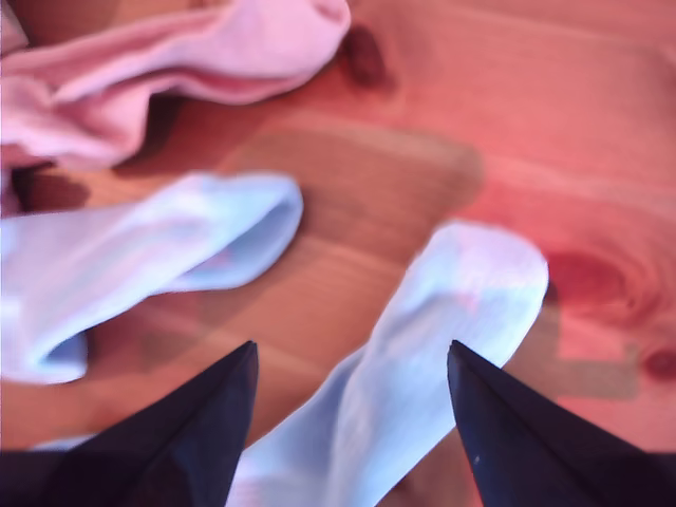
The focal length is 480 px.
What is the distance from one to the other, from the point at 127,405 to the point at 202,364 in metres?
0.039

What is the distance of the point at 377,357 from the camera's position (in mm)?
151

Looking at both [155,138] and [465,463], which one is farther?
[155,138]

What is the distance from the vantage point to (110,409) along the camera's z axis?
0.203 m

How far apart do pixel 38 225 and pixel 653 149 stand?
231mm

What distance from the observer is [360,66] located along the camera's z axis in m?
0.180

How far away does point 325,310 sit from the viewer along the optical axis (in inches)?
7.21

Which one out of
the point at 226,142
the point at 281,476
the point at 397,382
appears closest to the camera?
the point at 397,382

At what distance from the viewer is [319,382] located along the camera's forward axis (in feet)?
0.603

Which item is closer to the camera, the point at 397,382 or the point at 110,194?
the point at 397,382

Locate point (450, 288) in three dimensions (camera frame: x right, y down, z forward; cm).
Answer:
(3.2, 1.0, 14.5)

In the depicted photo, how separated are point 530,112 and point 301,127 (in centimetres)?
8.3

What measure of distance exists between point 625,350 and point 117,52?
0.700 ft

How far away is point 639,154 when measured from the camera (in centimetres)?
16.0

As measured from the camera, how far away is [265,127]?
18.8 cm

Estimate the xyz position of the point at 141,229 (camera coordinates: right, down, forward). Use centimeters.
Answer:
(-7.0, -0.9, 16.5)

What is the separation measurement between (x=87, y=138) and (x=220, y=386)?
0.122 meters

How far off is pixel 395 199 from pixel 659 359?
0.104 m

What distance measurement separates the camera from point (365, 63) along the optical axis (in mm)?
179

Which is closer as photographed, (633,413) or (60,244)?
(633,413)

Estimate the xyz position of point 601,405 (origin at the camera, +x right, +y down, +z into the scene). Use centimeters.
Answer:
(8.7, 5.1, 16.3)

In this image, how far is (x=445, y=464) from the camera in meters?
0.174

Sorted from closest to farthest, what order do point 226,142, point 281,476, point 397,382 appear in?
point 397,382 < point 281,476 < point 226,142
